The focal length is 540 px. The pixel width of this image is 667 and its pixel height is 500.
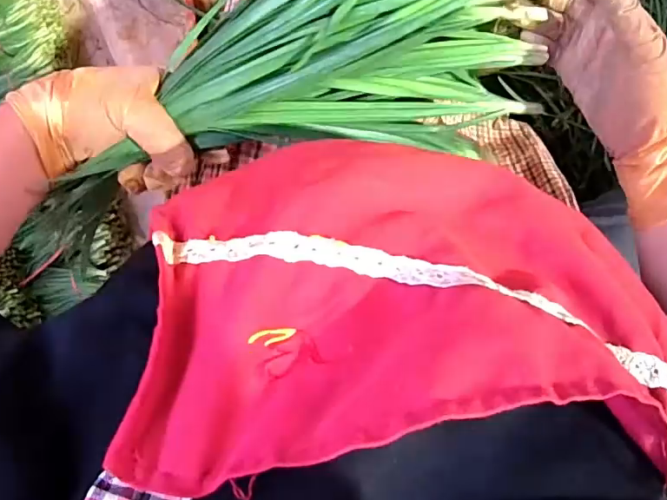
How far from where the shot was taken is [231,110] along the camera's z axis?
294 mm

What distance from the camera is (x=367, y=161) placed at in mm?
225

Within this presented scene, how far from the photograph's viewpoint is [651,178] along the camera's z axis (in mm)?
262

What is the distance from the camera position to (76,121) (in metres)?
0.286

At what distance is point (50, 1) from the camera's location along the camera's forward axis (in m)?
0.717

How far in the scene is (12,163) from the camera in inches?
10.56

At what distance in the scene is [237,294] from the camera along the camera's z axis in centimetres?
17.4

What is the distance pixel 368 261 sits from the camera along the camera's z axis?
0.618ft

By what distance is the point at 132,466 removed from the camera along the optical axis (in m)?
0.132
